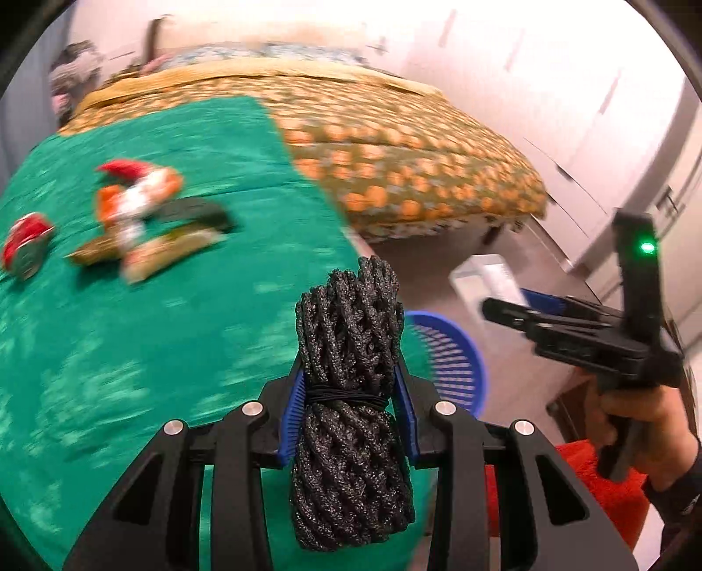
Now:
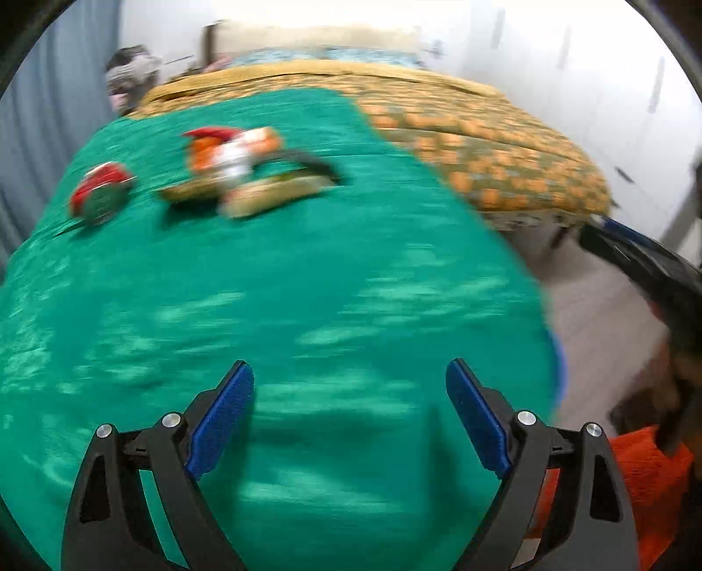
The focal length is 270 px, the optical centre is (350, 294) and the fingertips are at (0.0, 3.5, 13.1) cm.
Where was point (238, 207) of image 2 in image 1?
[134, 271]
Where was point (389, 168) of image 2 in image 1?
[289, 204]
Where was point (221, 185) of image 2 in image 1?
[120, 248]
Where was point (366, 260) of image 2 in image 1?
[246, 325]
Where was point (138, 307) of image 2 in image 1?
[65, 376]
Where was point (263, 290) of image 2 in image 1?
[156, 361]
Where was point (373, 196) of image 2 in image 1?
[264, 244]
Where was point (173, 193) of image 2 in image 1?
[81, 258]
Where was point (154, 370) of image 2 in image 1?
[88, 436]
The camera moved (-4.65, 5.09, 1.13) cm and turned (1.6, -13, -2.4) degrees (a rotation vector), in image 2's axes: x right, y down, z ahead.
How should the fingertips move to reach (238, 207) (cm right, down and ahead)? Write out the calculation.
Match in image 1: (134, 271)
Lens distortion: significant, but it mostly cancels in the depth
Without the rotation = (134, 271) rotated by (-1.6, 13, 2.4) degrees = (221, 275)
Shift in y = 275 − 207 = 68 px
Pixels from centre = 275 − 294 = -19 px
Depth = (focal length × move down − pixels from centre × move ahead) ÷ shift = (270 × 5.09 − (-19) × 1.13) ÷ 68 = (1374.3 − (-21.47)) ÷ 68 = 1395.77 ÷ 68 = 20.5 cm
Right of the camera ≈ -9.4 cm
Down from the camera ≈ -7.3 cm
Offset = (right, down, depth) − fingertips = (-9.4, -7.3, 20.5) − (0.0, 3.5, 13.1) = (-9.4, -10.8, 7.4) cm
If I closed now, would that point be between the fingertips? no
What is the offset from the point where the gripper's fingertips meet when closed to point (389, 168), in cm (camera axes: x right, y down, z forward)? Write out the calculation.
Match in image 1: (289, 204)
Lens distortion: too large to triangulate
Estimated depth ≈ 28.7 cm
Right of the camera ≈ 4.6 cm
Down from the camera ≈ -14.6 cm
Offset = (right, down, depth) − fingertips = (4.6, -14.6, 28.7) − (0.0, 3.5, 13.1) = (4.6, -18.1, 15.6) cm
If I closed now, would that point be between the fingertips? no
